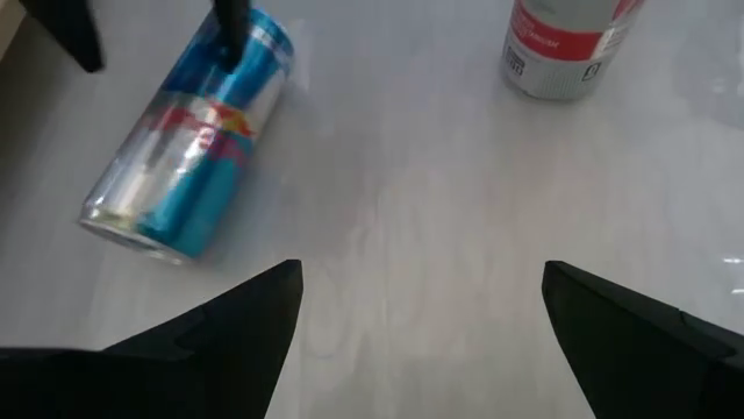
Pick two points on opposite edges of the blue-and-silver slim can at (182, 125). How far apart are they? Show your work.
Real span ≈ 4.9 cm
Opposite edges: (149, 103), (243, 164)
Span in the image = √((243 - 149)² + (164 - 103)²) = 112 px
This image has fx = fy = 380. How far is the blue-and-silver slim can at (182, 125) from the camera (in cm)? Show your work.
Depth = focal length · real span / span in the image = 380 · 4.9 / 112 = 16.6 cm
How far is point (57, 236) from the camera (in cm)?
20.5
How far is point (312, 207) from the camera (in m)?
0.197
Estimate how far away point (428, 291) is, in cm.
17.3
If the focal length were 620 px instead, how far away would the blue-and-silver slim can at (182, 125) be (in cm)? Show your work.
Depth = focal length · real span / span in the image = 620 · 4.9 / 112 = 27.1 cm
